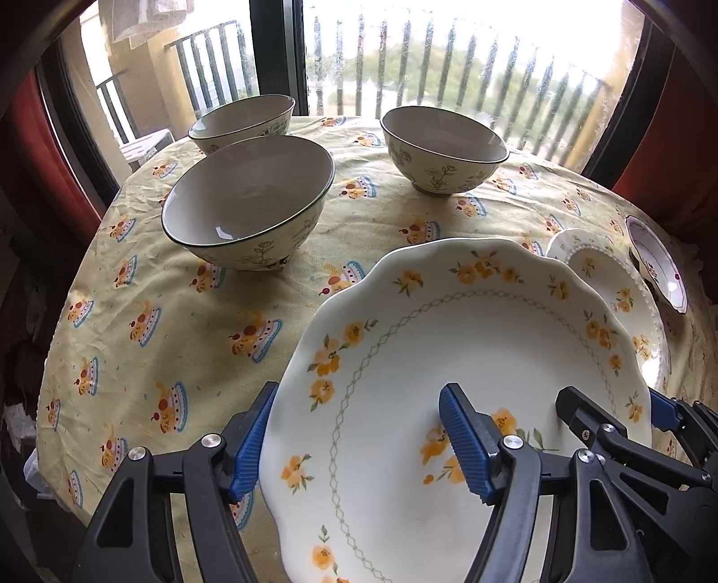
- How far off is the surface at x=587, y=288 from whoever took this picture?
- 0.124 m
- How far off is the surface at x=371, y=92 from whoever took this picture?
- 1.481 m
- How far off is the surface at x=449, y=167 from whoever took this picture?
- 0.194 m
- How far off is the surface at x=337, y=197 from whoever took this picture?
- 0.253 m
